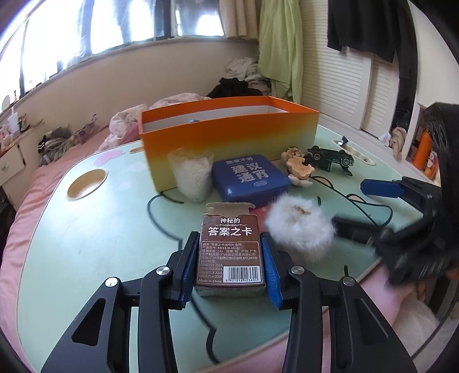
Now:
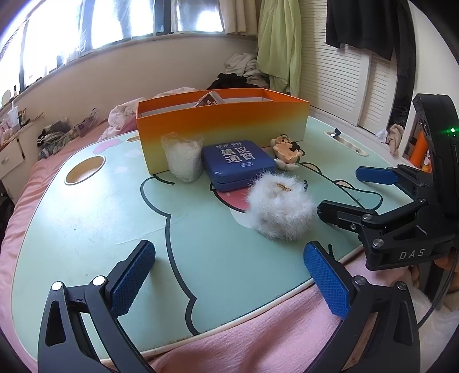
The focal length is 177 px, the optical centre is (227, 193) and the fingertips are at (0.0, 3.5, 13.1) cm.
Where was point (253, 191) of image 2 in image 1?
[271, 216]
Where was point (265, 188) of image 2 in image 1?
[283, 213]
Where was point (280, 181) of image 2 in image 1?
[298, 204]
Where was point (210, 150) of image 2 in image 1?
[220, 167]
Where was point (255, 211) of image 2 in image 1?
[275, 238]
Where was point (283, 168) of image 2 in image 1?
[297, 184]
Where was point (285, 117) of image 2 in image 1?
[295, 128]
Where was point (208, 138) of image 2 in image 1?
[218, 153]
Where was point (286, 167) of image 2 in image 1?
[300, 184]
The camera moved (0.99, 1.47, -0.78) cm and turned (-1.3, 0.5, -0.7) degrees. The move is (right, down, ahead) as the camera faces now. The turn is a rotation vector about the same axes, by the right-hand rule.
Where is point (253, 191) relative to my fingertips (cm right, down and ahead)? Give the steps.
Match in image 1: (271, 216)
Lens distortion: small
With the camera's turn undone = (271, 216) rotated by (1.3, -0.5, 0.7) degrees = (269, 212)
Shift in y = 212 - 191 = 21 px
Pixels from centre = 212 - 193 = 19 px
Depth = (focal length * move down - pixels from centre * move ahead) / shift = (177 * 1.47 - 19 * (-0.78)) / 21 = (260.19 - (-14.82)) / 21 = 275.01 / 21 = 13.1 cm
Right of the camera = (x - centre x) * depth / focal length = (253 - 227) * 13.1 / 177 = 1.9 cm
Down from the camera = (y - centre y) * depth / focal length = (191 - 193) * 13.1 / 177 = -0.1 cm
Offset = (right, down, depth) - fingertips = (1.9, -0.1, 13.1) - (0.0, 3.5, 13.1) = (1.9, -3.6, 0.0) cm
Between the fingers? no
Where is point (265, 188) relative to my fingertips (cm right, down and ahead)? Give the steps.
Match in image 1: (283, 213)
Lens distortion: small
With the camera's turn undone = (283, 213) rotated by (1.3, -0.5, 0.7) degrees = (281, 210)
Shift in y = 210 - 188 = 22 px
Pixels from centre = 210 - 193 = 17 px
Depth = (focal length * move down - pixels from centre * move ahead) / shift = (177 * 1.47 - 17 * (-0.78)) / 22 = (260.19 - (-13.26)) / 22 = 273.45 / 22 = 12.4 cm
Right of the camera = (x - centre x) * depth / focal length = (265 - 227) * 12.4 / 177 = 2.7 cm
Down from the camera = (y - centre y) * depth / focal length = (188 - 193) * 12.4 / 177 = -0.4 cm
Offset = (right, down, depth) - fingertips = (2.7, -0.4, 12.4) - (0.0, 3.5, 13.1) = (2.7, -3.9, -0.7) cm
Between the fingers? no
